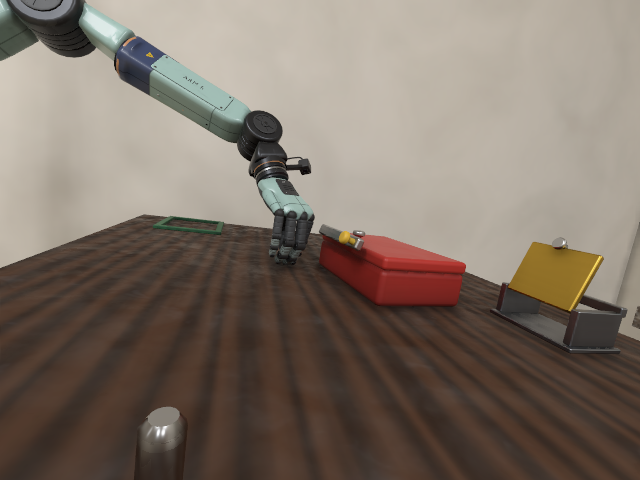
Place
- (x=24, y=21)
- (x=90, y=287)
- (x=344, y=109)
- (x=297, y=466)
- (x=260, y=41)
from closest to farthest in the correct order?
(x=297, y=466)
(x=90, y=287)
(x=24, y=21)
(x=260, y=41)
(x=344, y=109)

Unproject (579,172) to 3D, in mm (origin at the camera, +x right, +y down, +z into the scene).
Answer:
(1206, -314, 1495)

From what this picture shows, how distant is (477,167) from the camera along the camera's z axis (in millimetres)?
1355

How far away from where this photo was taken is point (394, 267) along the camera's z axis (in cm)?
41.3

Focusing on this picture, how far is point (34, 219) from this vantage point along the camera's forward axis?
99.5cm

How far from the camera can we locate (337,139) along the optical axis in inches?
46.67

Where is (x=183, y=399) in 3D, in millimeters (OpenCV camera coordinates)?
(-83, 97, 196)

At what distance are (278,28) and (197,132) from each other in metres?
0.439

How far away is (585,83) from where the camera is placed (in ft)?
4.644

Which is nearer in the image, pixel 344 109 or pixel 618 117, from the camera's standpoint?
pixel 344 109

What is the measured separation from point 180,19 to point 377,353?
116.2 cm

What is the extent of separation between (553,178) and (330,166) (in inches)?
41.64

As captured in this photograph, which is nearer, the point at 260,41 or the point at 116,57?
the point at 116,57

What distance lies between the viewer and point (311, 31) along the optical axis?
3.601 ft

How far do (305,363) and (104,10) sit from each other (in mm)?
1208

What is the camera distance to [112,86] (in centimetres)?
98.4

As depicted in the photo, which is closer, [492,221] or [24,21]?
[24,21]

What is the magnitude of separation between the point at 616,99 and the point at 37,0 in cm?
206.0

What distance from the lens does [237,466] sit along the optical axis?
15.5 centimetres

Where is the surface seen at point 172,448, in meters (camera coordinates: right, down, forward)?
(-0.049, 0.069, 0.107)

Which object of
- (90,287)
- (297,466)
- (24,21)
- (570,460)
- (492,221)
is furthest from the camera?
(492,221)

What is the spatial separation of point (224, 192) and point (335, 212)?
41.2 cm

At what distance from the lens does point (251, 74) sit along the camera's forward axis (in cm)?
107.5
